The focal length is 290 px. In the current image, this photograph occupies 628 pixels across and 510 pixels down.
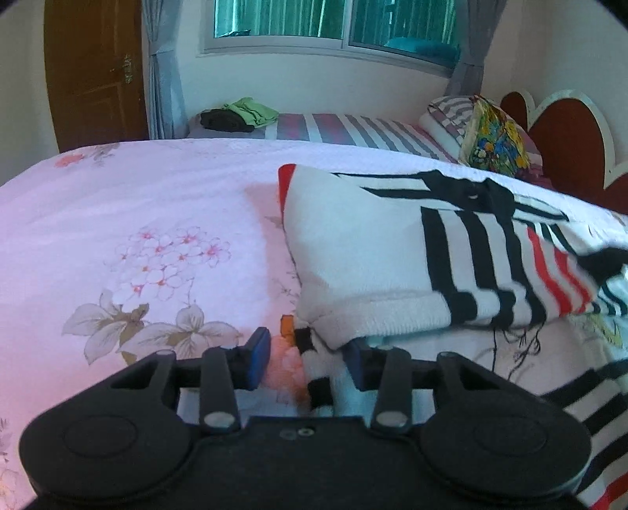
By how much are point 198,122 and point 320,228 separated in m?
1.284

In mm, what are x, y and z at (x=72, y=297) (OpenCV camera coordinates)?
(-167, 23, 155)

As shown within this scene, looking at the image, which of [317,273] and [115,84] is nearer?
[317,273]

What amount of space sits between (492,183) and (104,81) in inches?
72.90

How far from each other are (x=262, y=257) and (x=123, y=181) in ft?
0.688

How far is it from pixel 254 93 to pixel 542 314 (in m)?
1.632

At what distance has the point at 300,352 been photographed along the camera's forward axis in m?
0.153

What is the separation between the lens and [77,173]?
11.28 inches

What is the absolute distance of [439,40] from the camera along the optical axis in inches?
49.72

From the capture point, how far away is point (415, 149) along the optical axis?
1.195 metres

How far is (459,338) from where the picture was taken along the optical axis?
0.526 ft

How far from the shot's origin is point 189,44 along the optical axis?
1.131 meters

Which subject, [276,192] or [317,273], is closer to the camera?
[317,273]

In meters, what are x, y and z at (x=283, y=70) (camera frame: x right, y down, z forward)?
(-0.138, -1.059, 1.329)

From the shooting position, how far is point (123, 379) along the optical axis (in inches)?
2.91

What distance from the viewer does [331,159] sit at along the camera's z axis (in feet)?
1.141

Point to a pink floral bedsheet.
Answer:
[117, 220]

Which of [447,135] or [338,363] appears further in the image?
[447,135]
